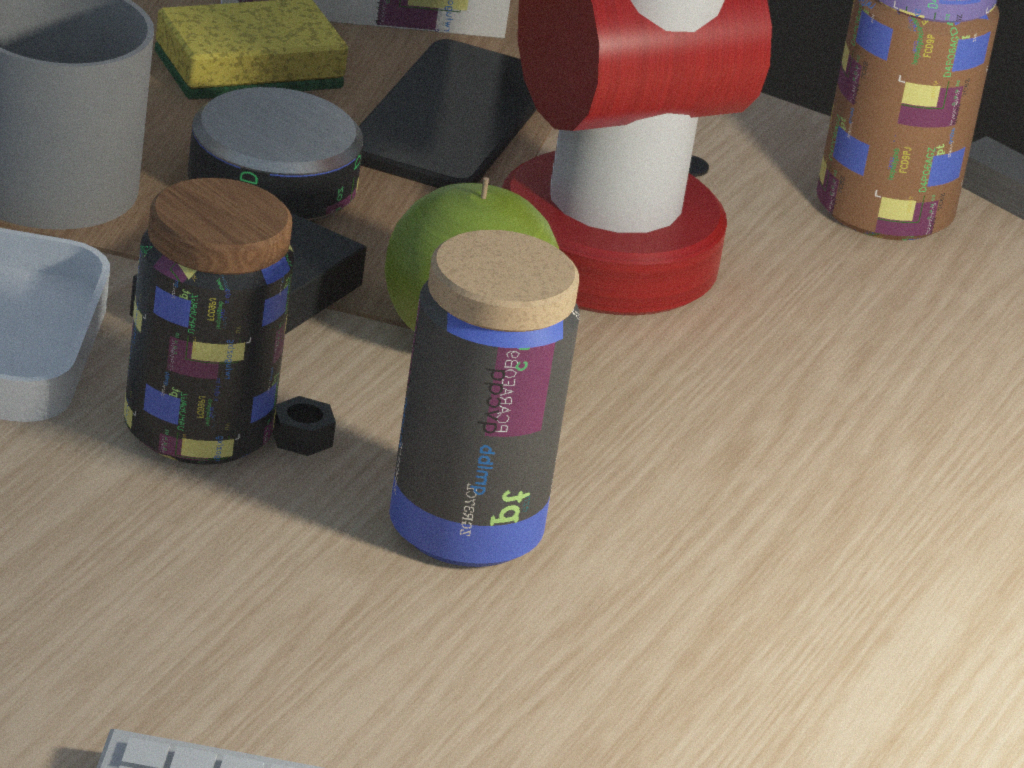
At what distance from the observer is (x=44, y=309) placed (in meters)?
1.889

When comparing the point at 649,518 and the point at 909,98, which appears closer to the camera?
the point at 649,518

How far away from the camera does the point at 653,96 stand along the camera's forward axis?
191.0cm

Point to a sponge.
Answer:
(250, 47)

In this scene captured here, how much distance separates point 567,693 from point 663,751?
0.052m

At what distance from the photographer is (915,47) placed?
1.999 metres

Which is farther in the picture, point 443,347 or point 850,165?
point 850,165

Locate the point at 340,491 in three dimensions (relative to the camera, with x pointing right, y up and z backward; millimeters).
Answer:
(-76, -48, -1798)

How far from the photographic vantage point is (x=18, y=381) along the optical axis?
5.905 feet

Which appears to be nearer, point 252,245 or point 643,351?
point 252,245

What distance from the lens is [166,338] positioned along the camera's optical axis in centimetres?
176.5

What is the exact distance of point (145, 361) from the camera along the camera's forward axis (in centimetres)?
178.0

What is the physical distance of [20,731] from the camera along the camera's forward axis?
161.9 centimetres

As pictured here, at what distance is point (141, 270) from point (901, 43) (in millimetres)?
440

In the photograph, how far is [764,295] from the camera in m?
1.997

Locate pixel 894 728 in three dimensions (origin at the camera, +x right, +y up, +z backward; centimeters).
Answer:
(16.1, -14.5, -170.1)

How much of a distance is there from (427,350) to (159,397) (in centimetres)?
13.8

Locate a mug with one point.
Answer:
(72, 110)

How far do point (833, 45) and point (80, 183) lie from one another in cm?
71.6
